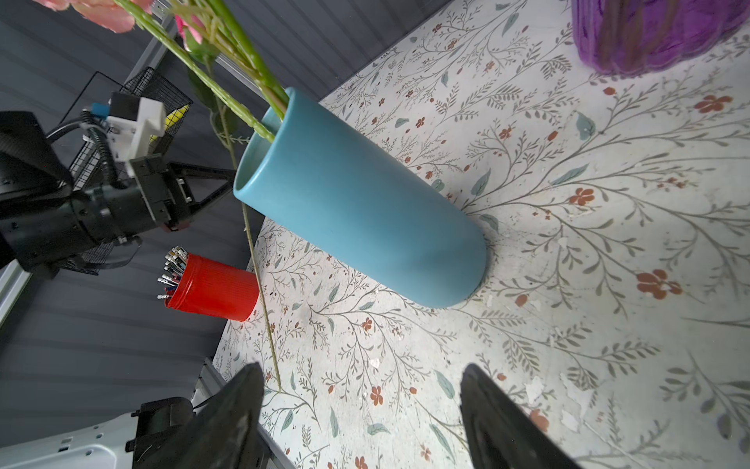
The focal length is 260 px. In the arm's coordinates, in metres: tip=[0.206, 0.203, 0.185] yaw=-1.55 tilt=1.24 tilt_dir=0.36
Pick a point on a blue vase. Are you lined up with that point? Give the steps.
Blue vase: at (321, 179)
Where the gripper would land if lowered vertically: (523, 405)
Error right in the image ≈ -0.011 m
Error up in the image ≈ 0.091 m
Image right, in the arm's axes = (cos(yaw), sin(yaw)) = (cos(-1.55), sin(-1.55)) = (0.021, -1.000)
Image up, in the arm's axes = (-sin(yaw), cos(yaw)) = (1.000, 0.021)
Move = error right × image right + error up × image up = -0.011 × (0.021, -1.000) + 0.091 × (1.000, 0.021) = (0.091, 0.013) m
Goal = tip + move = (0.206, 0.203) + (0.091, 0.013) = (0.297, 0.216) m
Distance to move = √(0.091² + 0.013²) = 0.092 m
Lined up (within 0.02 m)? 0.092 ≥ 0.02, so no
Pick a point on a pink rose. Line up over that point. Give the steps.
Pink rose: at (118, 17)
Where the gripper would land if lowered vertically: (523, 405)
Error right in the image ≈ -0.091 m
Error up in the image ≈ 0.208 m
Image right, in the arm's axes = (cos(yaw), sin(yaw)) = (cos(-1.55), sin(-1.55)) = (0.021, -1.000)
Image up, in the arm's axes = (-sin(yaw), cos(yaw)) = (1.000, 0.021)
Move = error right × image right + error up × image up = -0.091 × (0.021, -1.000) + 0.208 × (1.000, 0.021) = (0.206, 0.095) m
Goal = tip + move = (0.206, 0.203) + (0.206, 0.095) = (0.412, 0.298) m
Distance to move = √(0.206² + 0.095²) = 0.227 m
Lined up before the move (within 0.02 m)? 0.227 ≥ 0.02, so no
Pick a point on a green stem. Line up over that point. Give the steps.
Green stem: at (144, 20)
Where the gripper would land if lowered vertically: (523, 405)
Error right in the image ≈ -0.047 m
Error up in the image ≈ 0.159 m
Image right, in the arm's axes = (cos(yaw), sin(yaw)) = (cos(-1.55), sin(-1.55)) = (0.021, -1.000)
Image up, in the arm's axes = (-sin(yaw), cos(yaw)) = (1.000, 0.021)
Move = error right × image right + error up × image up = -0.047 × (0.021, -1.000) + 0.159 × (1.000, 0.021) = (0.158, 0.050) m
Goal = tip + move = (0.206, 0.203) + (0.158, 0.050) = (0.364, 0.253) m
Distance to move = √(0.158² + 0.050²) = 0.166 m
Lined up before the move (within 0.02 m)? 0.166 ≥ 0.02, so no
